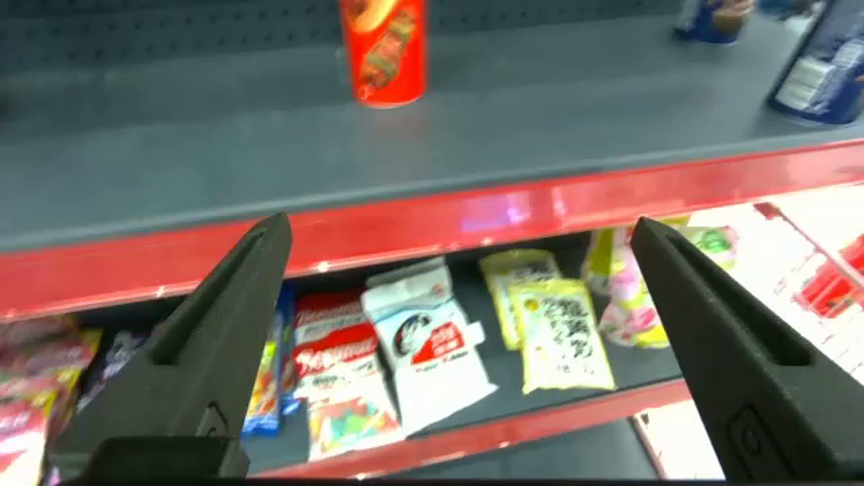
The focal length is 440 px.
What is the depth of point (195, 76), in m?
0.453
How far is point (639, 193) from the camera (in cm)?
32.2
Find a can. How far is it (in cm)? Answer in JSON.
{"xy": [382, 22], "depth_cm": 34.2}
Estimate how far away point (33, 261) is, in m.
0.268
